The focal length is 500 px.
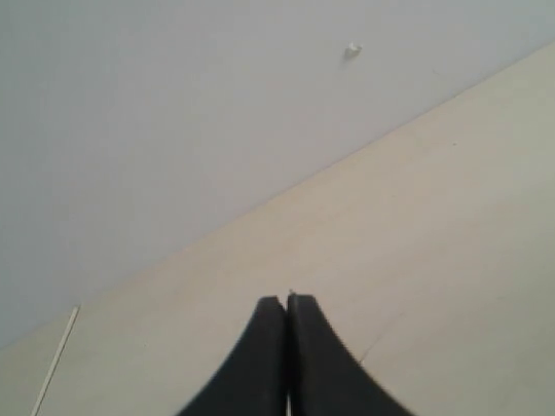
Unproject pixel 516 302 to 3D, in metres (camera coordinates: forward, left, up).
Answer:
(0.366, -0.171, -0.068)

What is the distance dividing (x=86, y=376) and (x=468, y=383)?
427 millimetres

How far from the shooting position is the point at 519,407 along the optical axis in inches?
11.94

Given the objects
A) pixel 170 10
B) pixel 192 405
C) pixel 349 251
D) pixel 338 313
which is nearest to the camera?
pixel 192 405

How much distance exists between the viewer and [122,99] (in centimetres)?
63.1

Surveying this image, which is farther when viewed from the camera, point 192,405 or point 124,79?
point 124,79

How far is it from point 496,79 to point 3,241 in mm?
704

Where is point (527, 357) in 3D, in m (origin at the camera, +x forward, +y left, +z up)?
(0.327, -0.160, -0.096)

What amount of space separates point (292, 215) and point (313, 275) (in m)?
0.150

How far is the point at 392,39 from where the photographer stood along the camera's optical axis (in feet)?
2.126

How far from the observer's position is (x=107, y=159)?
0.665 meters

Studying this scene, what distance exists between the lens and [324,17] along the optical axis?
2.043 ft

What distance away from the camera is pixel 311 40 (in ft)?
2.077

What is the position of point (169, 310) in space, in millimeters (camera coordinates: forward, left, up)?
(611, 130, -123)

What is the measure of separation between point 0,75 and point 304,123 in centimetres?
37.3

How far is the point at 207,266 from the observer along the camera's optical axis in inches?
25.89

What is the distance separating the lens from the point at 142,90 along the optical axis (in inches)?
24.79

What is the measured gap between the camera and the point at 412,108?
698mm

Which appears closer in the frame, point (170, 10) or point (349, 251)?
point (349, 251)

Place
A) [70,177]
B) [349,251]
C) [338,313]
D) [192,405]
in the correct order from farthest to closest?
[70,177]
[349,251]
[338,313]
[192,405]

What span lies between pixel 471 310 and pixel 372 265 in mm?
119

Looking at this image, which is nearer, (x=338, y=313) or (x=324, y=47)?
(x=338, y=313)

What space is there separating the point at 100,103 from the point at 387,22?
374 mm
